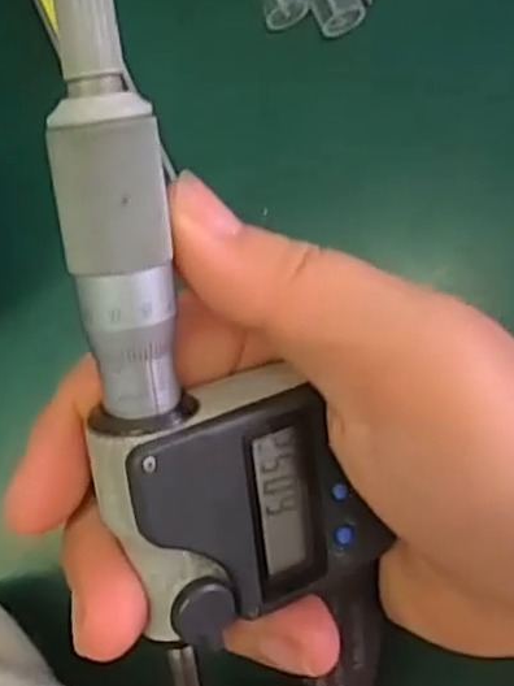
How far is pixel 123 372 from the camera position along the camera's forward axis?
0.144 metres

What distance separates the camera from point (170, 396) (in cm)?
14.8

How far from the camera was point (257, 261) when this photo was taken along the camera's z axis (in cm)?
14.2

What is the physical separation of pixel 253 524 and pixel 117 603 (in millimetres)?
28

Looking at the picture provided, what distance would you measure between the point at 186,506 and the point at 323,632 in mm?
40

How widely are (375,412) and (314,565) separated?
3.8 cm

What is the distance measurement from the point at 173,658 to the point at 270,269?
0.264 feet

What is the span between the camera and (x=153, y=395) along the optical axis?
14.5 centimetres

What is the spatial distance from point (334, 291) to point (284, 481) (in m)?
0.040

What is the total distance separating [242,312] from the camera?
0.467 ft

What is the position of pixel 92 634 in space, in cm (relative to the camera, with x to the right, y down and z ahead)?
(-2.9, 5.2, 14.7)

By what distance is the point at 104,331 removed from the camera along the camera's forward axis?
0.464 feet

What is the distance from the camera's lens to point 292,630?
0.159m

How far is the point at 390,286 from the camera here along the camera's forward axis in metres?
0.142

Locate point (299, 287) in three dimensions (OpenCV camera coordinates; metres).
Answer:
(0.007, -0.009, 0.141)

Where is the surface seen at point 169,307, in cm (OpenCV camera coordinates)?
(-1.5, -0.6, 14.4)

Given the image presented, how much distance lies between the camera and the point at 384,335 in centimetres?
14.0

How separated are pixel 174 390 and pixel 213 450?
0.013m
